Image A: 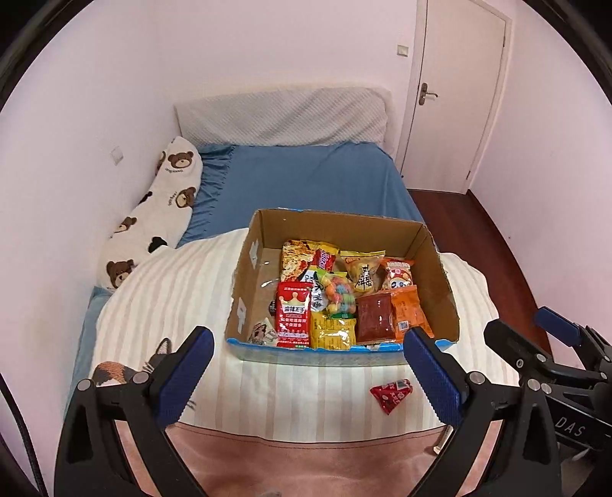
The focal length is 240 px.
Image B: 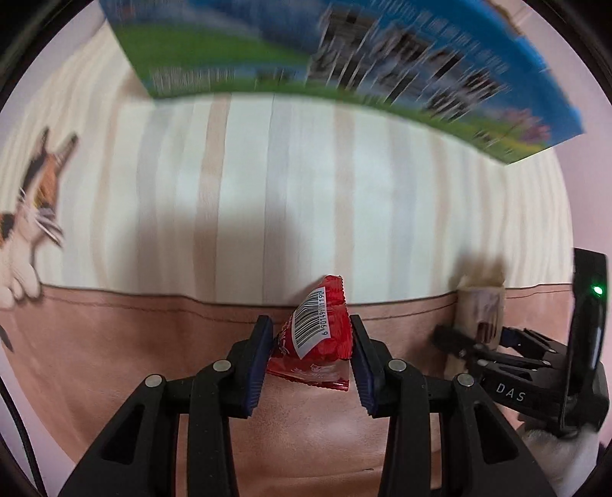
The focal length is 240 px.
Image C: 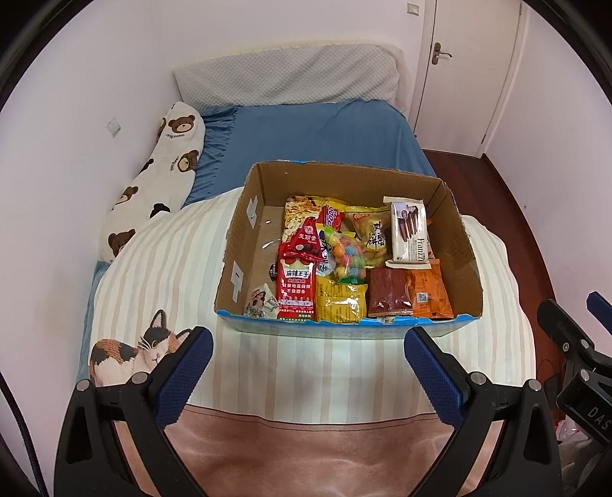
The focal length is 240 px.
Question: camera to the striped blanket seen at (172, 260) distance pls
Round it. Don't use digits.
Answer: thirty-nine centimetres

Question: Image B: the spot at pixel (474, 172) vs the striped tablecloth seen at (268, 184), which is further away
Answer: the spot at pixel (474, 172)

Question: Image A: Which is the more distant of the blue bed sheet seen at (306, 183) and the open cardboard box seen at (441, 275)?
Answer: the blue bed sheet

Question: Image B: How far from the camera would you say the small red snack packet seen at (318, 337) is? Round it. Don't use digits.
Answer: ten centimetres

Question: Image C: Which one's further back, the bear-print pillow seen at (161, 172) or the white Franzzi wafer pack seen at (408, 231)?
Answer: the bear-print pillow

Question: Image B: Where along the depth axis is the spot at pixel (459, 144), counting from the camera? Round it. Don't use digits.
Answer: fourteen centimetres

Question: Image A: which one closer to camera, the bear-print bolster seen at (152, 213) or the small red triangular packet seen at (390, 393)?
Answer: the small red triangular packet

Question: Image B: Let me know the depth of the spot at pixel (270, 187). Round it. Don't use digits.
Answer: twelve centimetres

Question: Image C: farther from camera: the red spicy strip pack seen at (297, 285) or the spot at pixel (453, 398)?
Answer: the red spicy strip pack seen at (297, 285)

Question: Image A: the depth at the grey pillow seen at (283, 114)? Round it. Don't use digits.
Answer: one hundred thirty-eight centimetres

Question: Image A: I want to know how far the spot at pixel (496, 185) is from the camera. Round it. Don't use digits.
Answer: one hundred fifty-three centimetres

